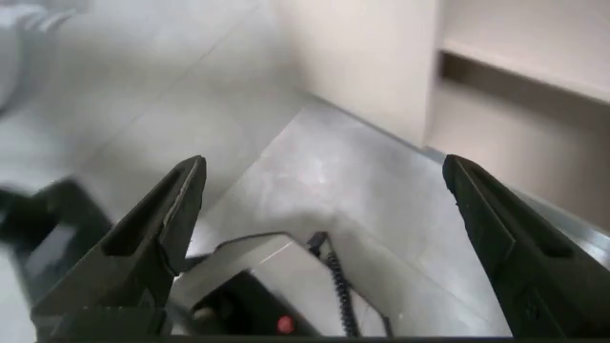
Work out how far the spot at pixel (505, 37) is from the camera's viewpoint.
A) 47.3 centimeters
B) 82.1 centimeters
C) 142.4 centimeters
D) 27.3 centimeters

A

Out of the spot at pixel (466, 15) and the spot at pixel (595, 180), which is closer in?
A) the spot at pixel (466, 15)
B) the spot at pixel (595, 180)

A

I want to know how far the spot at pixel (205, 111) is from the camera.
A) 77.7 centimeters
B) 53.3 centimeters

A

Depth to the spot at pixel (31, 24), please.
A) 46.7 centimeters
B) 134.2 centimeters
C) 79.2 centimeters

A

Not the pixel distance, the real one: how far is the spot at pixel (595, 180) from the spot at pixel (114, 59)?
A) 53.3 centimeters
B) 30.5 centimeters
C) 93.0 centimeters
D) 17.5 centimeters

C

